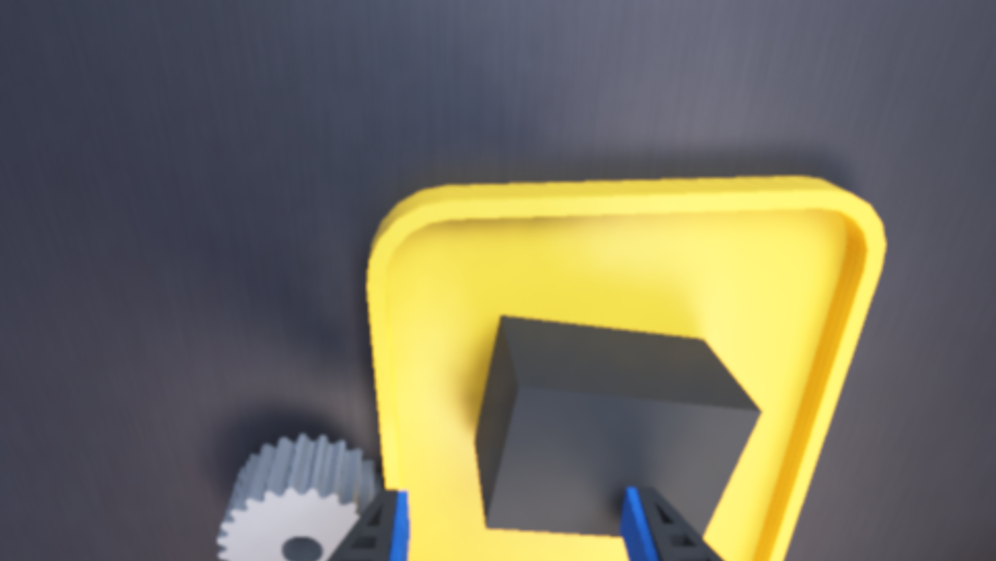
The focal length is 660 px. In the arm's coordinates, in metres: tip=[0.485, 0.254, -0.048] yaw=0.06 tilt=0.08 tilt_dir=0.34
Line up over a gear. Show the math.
Gear: at (288, 506)
Spot straight below the gripper: (499, 424)
Error right in the picture ≈ -0.052 m
Error up in the picture ≈ -0.009 m
Picture right, in the arm's axes = (cos(yaw), sin(yaw)) = (cos(0.06), sin(0.06)) = (0.998, 0.060)
Picture up, in the arm's axes = (-sin(yaw), cos(yaw)) = (-0.060, 0.998)
Move = error right × picture right + error up × picture up = -0.052 × (0.998, 0.060) + (-0.009) × (-0.060, 0.998) = (-0.051, -0.012) m
Goal = tip + move = (0.485, 0.254) + (-0.051, -0.012) = (0.434, 0.242) m
Length of the move = √((-0.051)² + (-0.012)²) = 0.052 m
Lined up before moving (within 0.02 m)? 0.052 ≥ 0.02, so no
